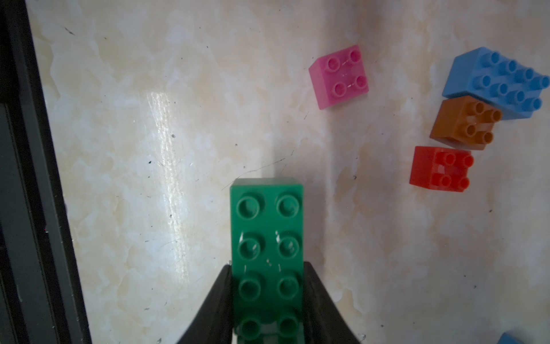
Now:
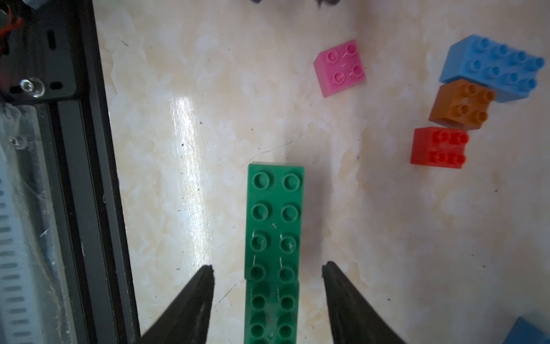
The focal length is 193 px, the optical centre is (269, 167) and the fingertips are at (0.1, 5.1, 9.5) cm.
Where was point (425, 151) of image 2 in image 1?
[427, 172]
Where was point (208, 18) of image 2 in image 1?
[182, 6]
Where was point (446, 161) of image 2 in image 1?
[449, 185]
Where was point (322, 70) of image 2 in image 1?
[320, 78]
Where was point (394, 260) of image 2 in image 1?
[389, 285]
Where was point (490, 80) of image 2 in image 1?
[496, 98]
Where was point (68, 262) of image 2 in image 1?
out of view
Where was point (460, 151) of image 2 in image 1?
[464, 174]
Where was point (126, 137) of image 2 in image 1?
[75, 153]
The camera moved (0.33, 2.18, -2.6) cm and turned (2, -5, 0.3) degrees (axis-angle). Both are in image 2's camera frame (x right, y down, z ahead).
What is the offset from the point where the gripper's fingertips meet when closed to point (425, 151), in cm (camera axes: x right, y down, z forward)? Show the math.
Same point in image 1: (427, 172)
Lens distortion: small
With the camera's turn undone = (427, 172) rotated by (-2, 5, -0.3) degrees = (458, 178)
Parallax in x = 458 - 425 = 33 px
Pixels from centre = 458 - 269 = 189 px
Depth = (focal length * move right - pixels from centre * move ahead) / parallax = (193 * 0.33 - 189 * (-2.6)) / 33 = (63.69 - (-491.4)) / 33 = 555.09 / 33 = 16.8 cm
Right of the camera = (x - centre x) * depth / focal length = (425 - 269) * 16.8 / 193 = 13.6 cm
Down from the camera = (y - centre y) * depth / focal length = (151 - 167) * 16.8 / 193 = -1.4 cm
From the fingertips = (right, down, depth) - fingertips = (13.6, -1.4, 16.8) - (0.1, 5.1, 9.5) = (13.5, -6.5, 7.3) cm
Between the fingers? no
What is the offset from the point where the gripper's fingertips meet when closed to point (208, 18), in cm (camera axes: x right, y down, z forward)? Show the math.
Same point in image 1: (182, 6)
Lens distortion: small
With the camera's turn undone = (182, 6) rotated by (-2, 5, -0.3) degrees = (203, 23)
Parallax in x = 203 - 208 = -5 px, too small to triangulate
Depth by eye ~ 17.1 cm
Right of the camera ~ -5.4 cm
Down from the camera ~ -12.4 cm
From the fingertips = (right, down, depth) - fingertips = (-5.4, -12.4, 17.1) - (0.1, 5.1, 9.5) = (-5.5, -17.5, 7.6) cm
Between the fingers? no
